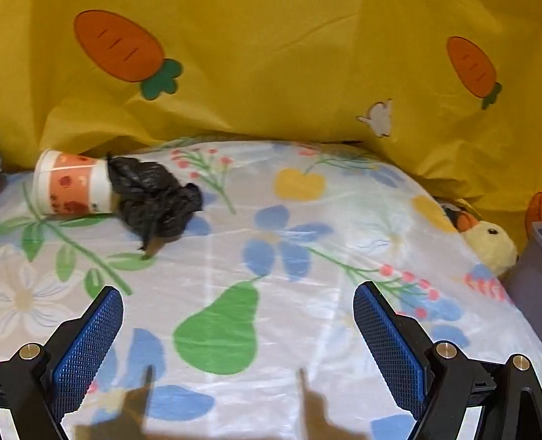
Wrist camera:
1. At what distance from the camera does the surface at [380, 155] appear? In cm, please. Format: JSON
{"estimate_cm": 45.2}
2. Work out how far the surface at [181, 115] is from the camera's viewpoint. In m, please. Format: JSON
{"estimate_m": 0.390}
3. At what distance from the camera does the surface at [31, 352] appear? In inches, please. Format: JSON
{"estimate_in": 2.4}
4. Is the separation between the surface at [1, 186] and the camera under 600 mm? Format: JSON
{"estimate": true}
